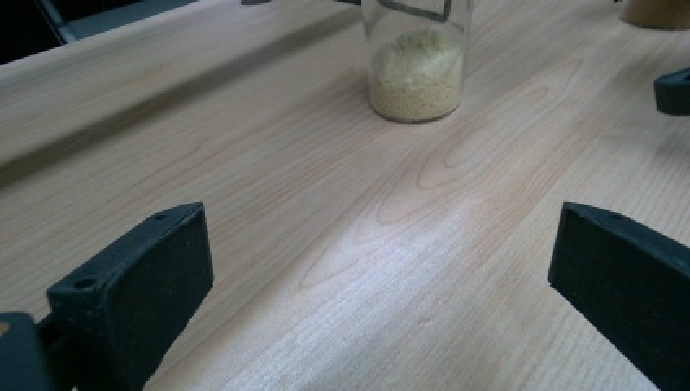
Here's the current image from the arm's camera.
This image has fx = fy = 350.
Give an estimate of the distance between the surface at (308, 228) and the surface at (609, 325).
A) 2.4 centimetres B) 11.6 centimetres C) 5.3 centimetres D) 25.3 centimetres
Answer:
B)
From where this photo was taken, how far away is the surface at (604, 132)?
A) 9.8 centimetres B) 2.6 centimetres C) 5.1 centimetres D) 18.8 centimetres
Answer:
D)
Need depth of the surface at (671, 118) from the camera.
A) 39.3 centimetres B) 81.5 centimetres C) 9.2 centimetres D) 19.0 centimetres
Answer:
D)
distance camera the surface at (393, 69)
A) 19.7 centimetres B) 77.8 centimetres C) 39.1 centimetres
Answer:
A)
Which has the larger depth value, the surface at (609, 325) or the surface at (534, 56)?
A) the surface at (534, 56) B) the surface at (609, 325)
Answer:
A)
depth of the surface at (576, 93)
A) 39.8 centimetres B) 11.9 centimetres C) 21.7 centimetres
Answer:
C)
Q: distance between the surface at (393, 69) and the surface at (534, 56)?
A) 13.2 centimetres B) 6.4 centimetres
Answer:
A)
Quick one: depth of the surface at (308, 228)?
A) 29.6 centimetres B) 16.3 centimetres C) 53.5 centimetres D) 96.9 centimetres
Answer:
B)
